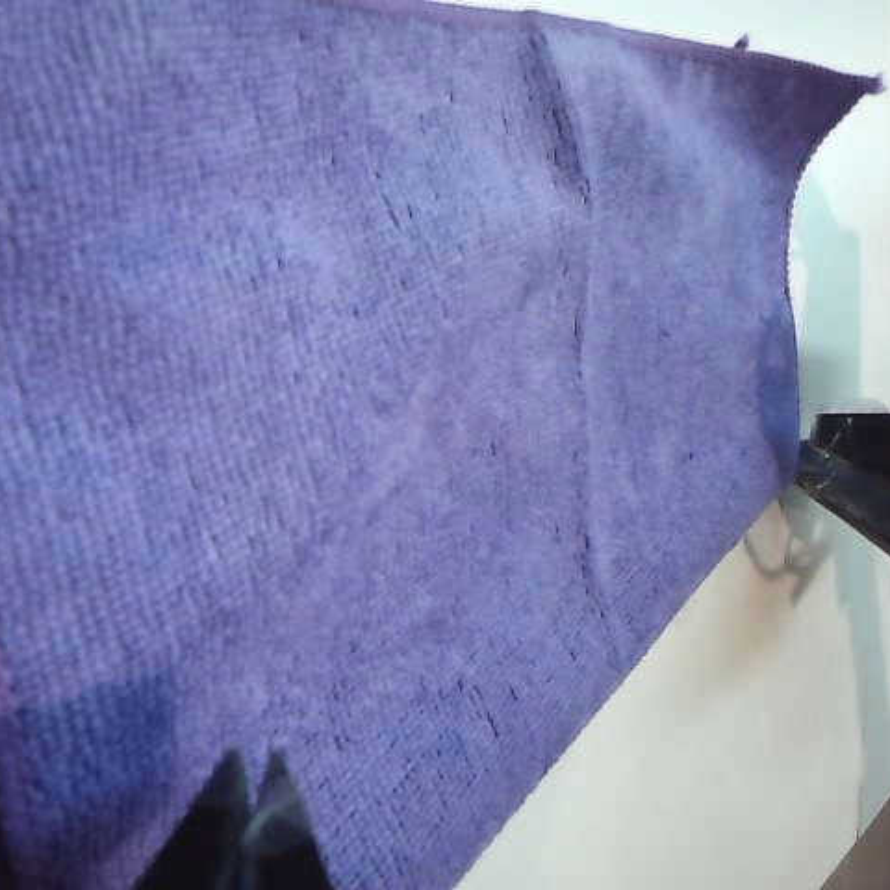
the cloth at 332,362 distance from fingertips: 2.9 inches
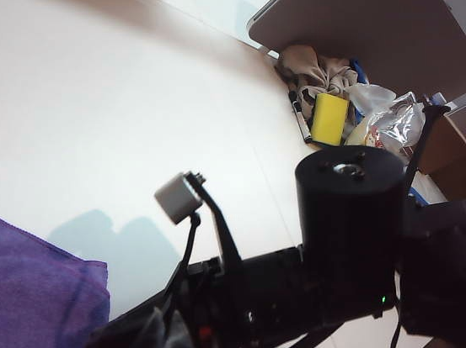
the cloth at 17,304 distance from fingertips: 9.4 inches
